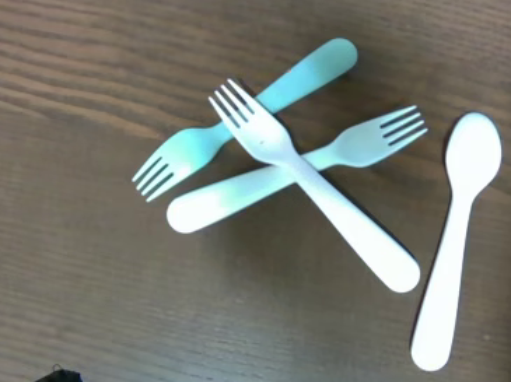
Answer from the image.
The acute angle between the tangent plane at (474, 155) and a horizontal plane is 2°.
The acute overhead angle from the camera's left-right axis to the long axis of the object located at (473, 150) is 76°.
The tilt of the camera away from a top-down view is 15°.
